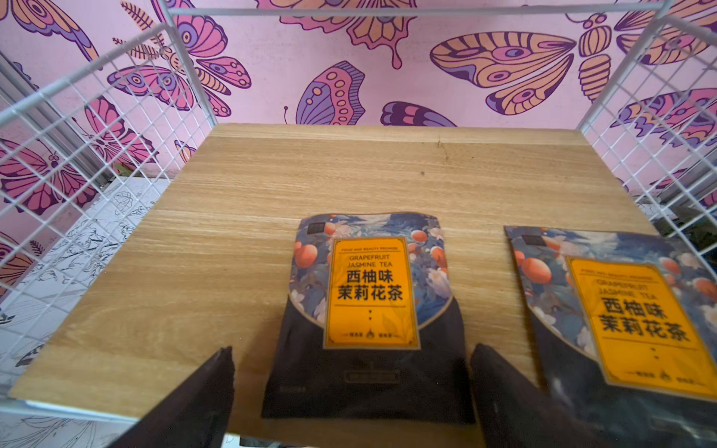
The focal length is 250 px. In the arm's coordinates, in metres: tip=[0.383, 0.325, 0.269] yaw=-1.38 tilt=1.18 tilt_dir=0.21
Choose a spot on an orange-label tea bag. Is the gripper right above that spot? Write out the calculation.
Orange-label tea bag: at (370, 290)
Where the gripper would land: (353, 363)
Offset right in the picture ≈ 0.007 m
Offset up in the picture ≈ 0.027 m
Picture right, in the arm's axes = (cos(yaw), sin(yaw)) = (cos(-1.38), sin(-1.38)) = (0.190, -0.982)
Picture up, in the arm's axes = (-sin(yaw), cos(yaw)) = (0.982, 0.190)
Move = offset right × picture right + offset up × picture up = 0.007 × (0.190, -0.982) + 0.027 × (0.982, 0.190) = (0.028, -0.002) m
New position = tip + move = (0.383, 0.325) + (0.028, -0.002) = (0.411, 0.323) m
Distance to move = √(0.028² + (-0.002)²) = 0.028 m
Lined up (within 0.02 m)? 0.028 ≥ 0.02, so no
